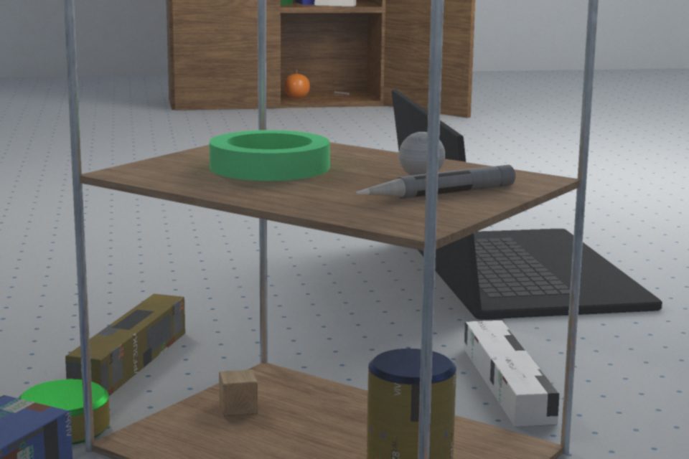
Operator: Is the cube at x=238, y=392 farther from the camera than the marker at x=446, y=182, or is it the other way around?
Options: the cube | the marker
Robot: the cube
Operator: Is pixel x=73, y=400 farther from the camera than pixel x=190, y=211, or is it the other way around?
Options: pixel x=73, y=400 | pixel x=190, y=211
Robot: pixel x=190, y=211
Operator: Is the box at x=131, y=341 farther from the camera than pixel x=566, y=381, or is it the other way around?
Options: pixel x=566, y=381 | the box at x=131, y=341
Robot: the box at x=131, y=341
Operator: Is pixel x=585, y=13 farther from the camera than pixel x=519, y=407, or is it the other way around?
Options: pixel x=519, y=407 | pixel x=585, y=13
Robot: pixel x=585, y=13
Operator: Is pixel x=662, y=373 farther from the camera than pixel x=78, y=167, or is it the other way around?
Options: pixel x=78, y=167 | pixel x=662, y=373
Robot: pixel x=662, y=373
